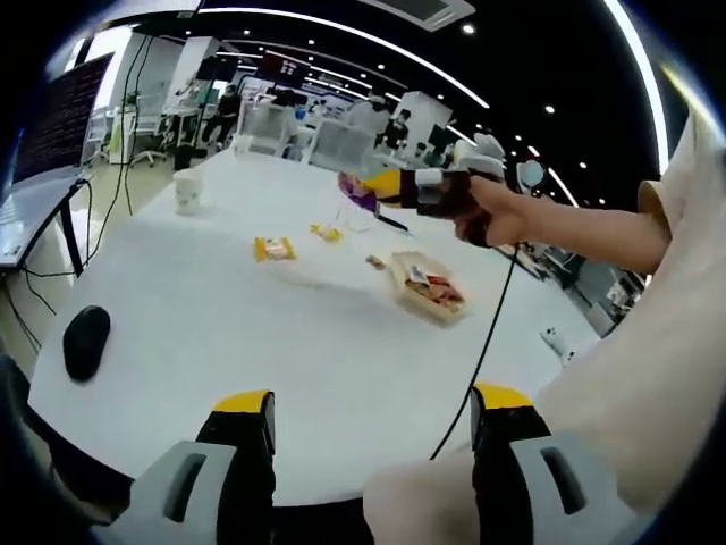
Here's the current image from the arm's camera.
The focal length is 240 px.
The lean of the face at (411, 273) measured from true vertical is 87°.
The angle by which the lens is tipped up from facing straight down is 59°.
